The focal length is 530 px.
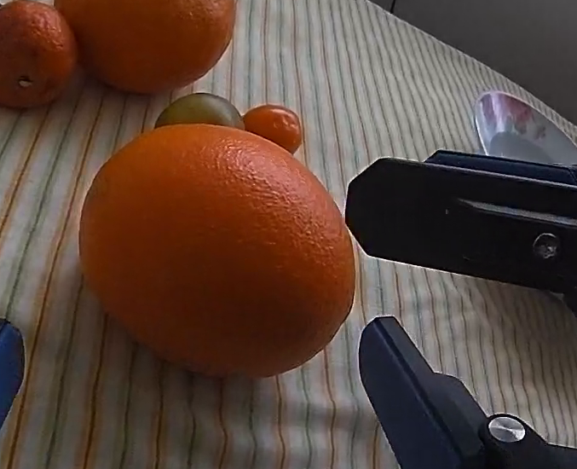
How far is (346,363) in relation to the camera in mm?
180

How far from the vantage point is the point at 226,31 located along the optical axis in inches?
7.77

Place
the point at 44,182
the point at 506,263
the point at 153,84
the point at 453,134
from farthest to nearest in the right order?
1. the point at 453,134
2. the point at 153,84
3. the point at 44,182
4. the point at 506,263

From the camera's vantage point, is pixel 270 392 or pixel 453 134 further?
pixel 453 134

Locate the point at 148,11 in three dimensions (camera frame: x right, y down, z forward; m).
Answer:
(-0.049, -0.080, 0.172)

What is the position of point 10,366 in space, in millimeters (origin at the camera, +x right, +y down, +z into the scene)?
(-59, 30, 100)

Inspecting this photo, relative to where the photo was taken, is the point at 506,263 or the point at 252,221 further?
the point at 252,221

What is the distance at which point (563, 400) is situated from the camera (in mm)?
233

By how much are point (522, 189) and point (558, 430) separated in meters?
0.189

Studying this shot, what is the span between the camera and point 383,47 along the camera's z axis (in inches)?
13.69

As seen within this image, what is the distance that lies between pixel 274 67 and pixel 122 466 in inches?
8.27

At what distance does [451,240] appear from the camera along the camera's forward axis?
0.093 m

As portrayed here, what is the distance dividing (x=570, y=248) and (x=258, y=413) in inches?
4.13

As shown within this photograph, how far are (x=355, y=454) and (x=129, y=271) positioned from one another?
99 mm

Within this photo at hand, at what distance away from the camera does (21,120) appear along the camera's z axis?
166 millimetres

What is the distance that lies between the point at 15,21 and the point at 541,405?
10.70 inches

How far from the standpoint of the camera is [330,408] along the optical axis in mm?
163

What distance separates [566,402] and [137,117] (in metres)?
0.247

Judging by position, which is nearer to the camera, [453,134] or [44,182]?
[44,182]

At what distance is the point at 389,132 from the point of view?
0.286 m

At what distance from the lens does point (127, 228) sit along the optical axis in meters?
0.115

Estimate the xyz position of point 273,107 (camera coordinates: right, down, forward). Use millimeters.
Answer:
(-6, -53, 214)

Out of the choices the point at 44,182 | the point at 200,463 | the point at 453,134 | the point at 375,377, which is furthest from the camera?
the point at 453,134
